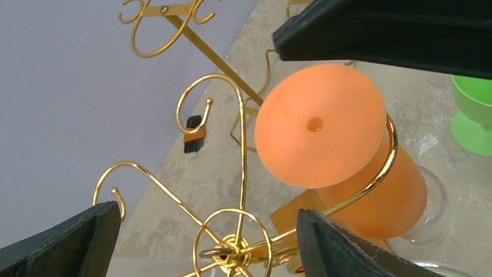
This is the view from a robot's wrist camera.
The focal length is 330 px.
How far is the gold rack post located at (231,254) displaced sideways from the gripper fingers, in centimeters? Answer in JSON. Count right as positive.
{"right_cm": 2.0}
